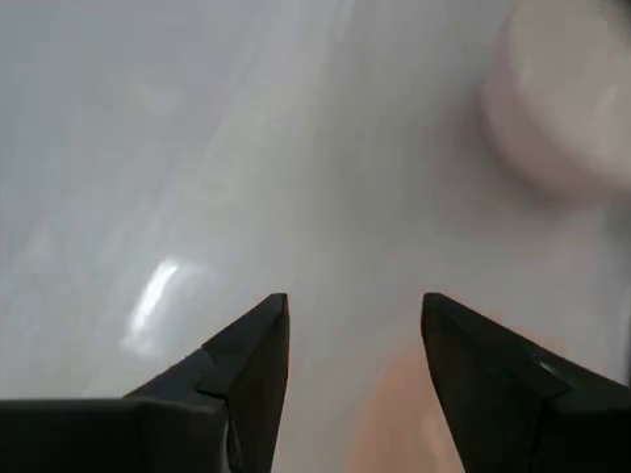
nearer of pixel (291,209) and pixel (567,379)	pixel (567,379)
pixel (12,180) distance to camera (cm)	27.4
estimated depth of pixel (343,398) (cm)	27.8
